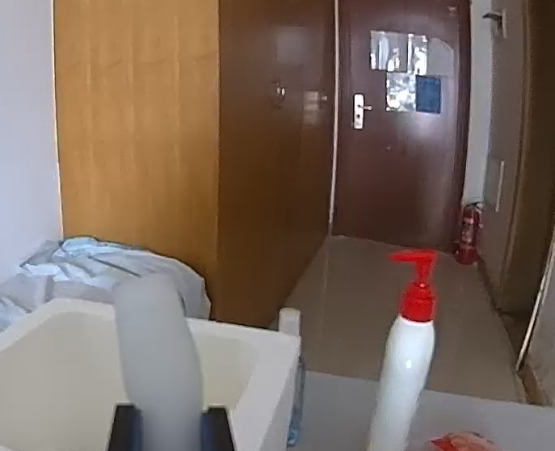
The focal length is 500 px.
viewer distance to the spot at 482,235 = 3.4 m.
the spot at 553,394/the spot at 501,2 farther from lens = The spot at 501,2.
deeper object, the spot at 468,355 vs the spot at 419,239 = The spot at 419,239.
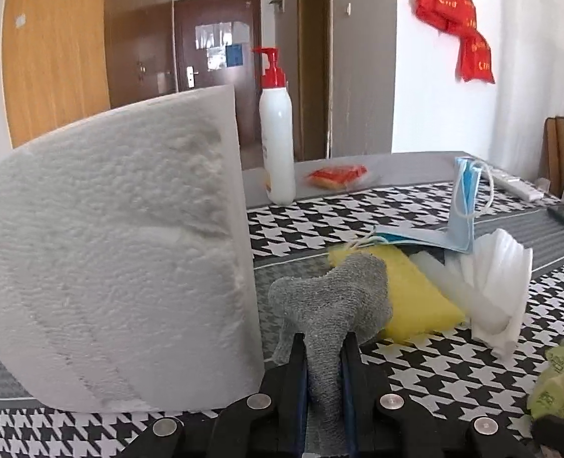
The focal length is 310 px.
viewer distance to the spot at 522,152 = 1.6 m.
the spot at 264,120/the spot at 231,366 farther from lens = The spot at 264,120.
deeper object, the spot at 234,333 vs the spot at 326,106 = The spot at 326,106.
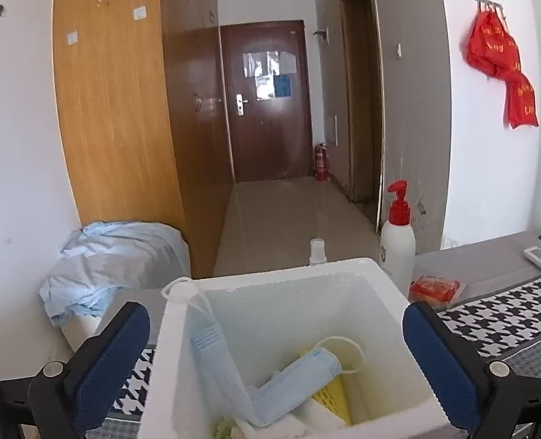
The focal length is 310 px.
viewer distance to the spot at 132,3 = 1.0 m.
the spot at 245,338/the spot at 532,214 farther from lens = The spot at 532,214.
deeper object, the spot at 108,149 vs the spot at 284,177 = The spot at 284,177.
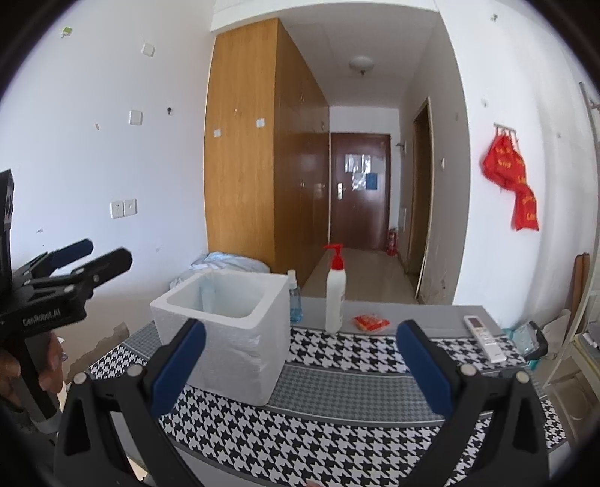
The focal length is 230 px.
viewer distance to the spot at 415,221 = 2.6 m.
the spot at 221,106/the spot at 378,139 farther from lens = The spot at 378,139.
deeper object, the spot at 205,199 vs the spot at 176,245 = The spot at 205,199.
